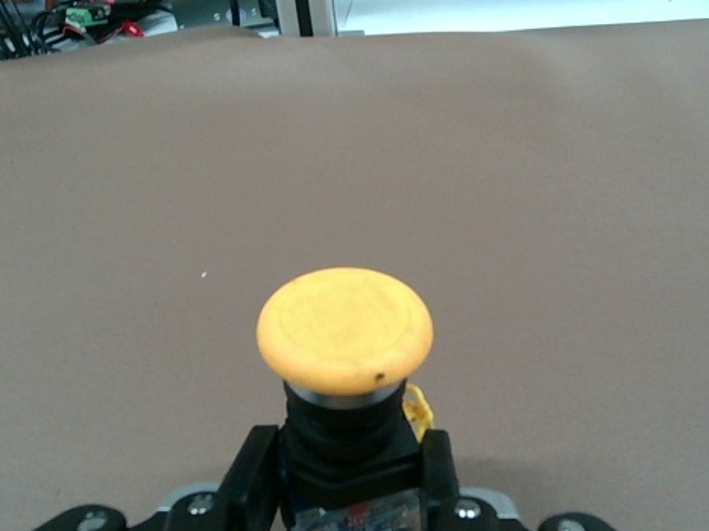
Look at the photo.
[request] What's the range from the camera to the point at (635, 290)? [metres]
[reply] 0.231 metres
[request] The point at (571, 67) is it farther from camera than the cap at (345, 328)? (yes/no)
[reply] yes
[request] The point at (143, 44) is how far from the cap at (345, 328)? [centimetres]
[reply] 46.5 centimetres
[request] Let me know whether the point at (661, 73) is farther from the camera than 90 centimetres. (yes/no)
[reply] no
